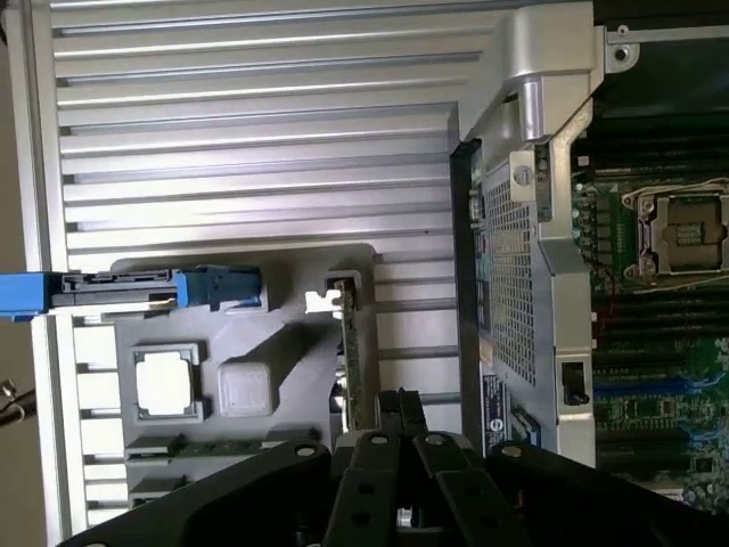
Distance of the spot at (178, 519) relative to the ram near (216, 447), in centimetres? Straight line: 31 centimeters.
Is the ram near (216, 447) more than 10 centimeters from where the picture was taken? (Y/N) Y
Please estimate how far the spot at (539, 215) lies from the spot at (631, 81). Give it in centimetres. ~13 centimeters
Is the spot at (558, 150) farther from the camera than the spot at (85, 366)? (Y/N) N
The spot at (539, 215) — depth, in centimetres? Close to 21 centimeters.
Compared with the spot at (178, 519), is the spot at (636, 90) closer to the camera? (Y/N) N
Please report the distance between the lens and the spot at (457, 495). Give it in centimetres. 8 centimeters from the camera.
